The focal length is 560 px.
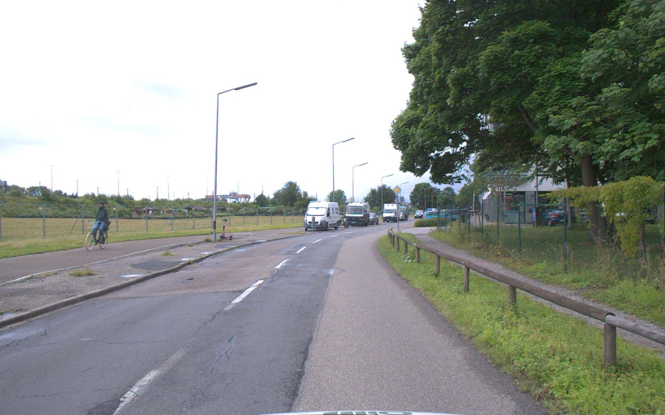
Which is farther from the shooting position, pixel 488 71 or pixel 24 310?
pixel 488 71

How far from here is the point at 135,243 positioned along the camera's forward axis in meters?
27.4

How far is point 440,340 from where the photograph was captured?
6.53 meters

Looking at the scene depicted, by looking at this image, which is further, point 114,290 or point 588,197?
point 114,290

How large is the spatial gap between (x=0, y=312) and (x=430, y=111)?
17.9 m

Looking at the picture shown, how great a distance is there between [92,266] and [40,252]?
15.0 ft

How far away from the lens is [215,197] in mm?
31803

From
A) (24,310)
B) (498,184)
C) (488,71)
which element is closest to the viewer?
(24,310)

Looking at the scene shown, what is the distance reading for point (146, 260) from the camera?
1973 cm

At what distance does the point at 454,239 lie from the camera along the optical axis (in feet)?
87.7

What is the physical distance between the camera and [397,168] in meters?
26.4

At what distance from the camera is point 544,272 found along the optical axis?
12182mm

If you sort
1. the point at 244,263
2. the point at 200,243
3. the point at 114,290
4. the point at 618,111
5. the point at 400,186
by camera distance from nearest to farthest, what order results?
1. the point at 114,290
2. the point at 618,111
3. the point at 244,263
4. the point at 200,243
5. the point at 400,186

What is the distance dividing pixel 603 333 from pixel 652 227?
11.3ft

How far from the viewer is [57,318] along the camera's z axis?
890cm

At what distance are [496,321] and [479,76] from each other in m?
11.8

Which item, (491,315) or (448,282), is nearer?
(491,315)

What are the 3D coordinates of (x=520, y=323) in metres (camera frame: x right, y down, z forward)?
(2.21, 1.38, 6.77)

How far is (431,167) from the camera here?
2514 cm

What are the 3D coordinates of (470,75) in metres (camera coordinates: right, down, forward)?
(4.16, -3.86, 17.54)

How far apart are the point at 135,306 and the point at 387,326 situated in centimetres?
489

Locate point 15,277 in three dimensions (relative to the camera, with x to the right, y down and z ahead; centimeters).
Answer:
(-803, 175, 1393)

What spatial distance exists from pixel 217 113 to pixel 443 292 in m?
25.7
